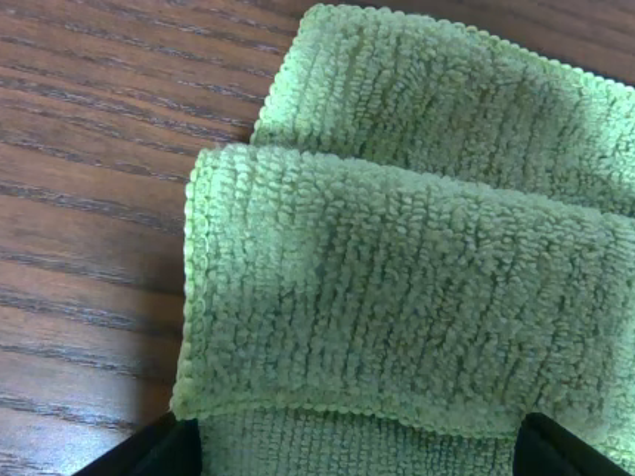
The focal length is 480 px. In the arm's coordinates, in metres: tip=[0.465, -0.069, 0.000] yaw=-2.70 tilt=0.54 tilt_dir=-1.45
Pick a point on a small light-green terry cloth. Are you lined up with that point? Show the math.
Small light-green terry cloth: pixel (501, 241)
Spot straight below the gripper: (347, 436)
Offset right in the image ≈ 0.027 m
Offset up in the image ≈ 0.038 m
Image right, in the arm's axes = (cos(yaw), sin(yaw)) = (cos(-2.70), sin(-2.70)) = (-0.904, -0.427)
Image up, in the arm's axes = (-sin(yaw), cos(yaw)) = (0.427, -0.904)
Move = offset right × image right + offset up × image up = 0.027 × (-0.904, -0.427) + 0.038 × (0.427, -0.904) = (-0.008, -0.046) m
Goal = tip + move = (0.465, -0.069) + (-0.008, -0.046) = (0.457, -0.115) m
Length of the move = √((-0.008)² + (-0.046)²) = 0.047 m
Lined up (within 0.02 m)? 0.047 ≥ 0.02, so no
